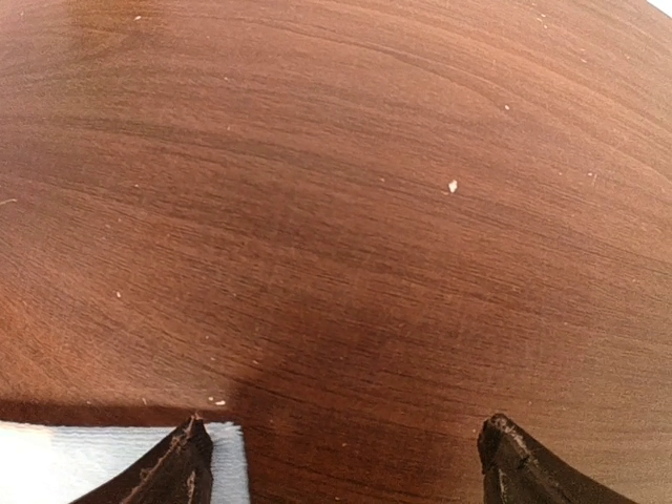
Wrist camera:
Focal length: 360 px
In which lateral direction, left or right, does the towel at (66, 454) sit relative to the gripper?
Left, judging by the image.
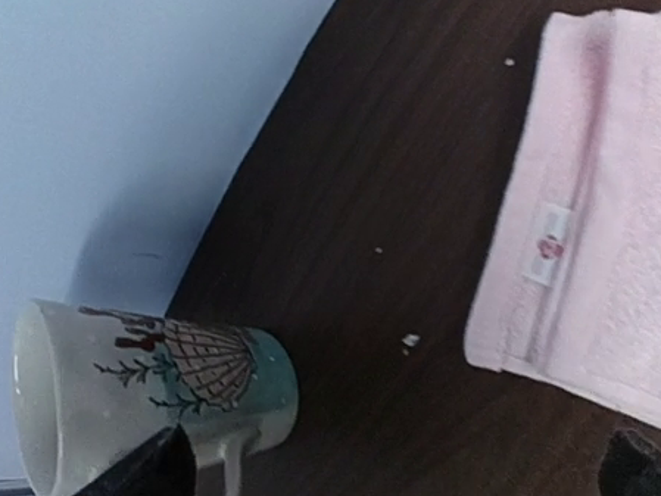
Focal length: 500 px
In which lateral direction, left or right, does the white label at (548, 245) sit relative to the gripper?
Right, judging by the image.
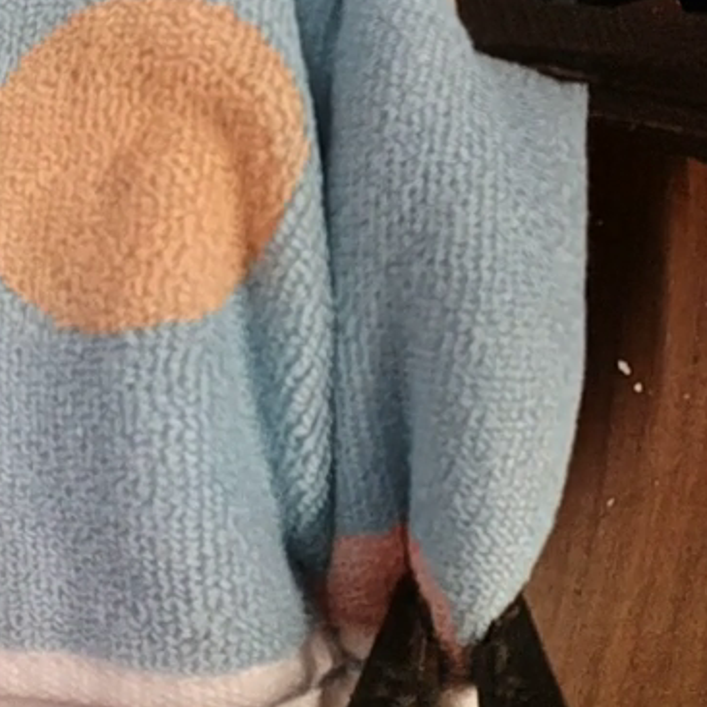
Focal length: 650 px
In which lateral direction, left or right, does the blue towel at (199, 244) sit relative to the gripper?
Left, judging by the image.
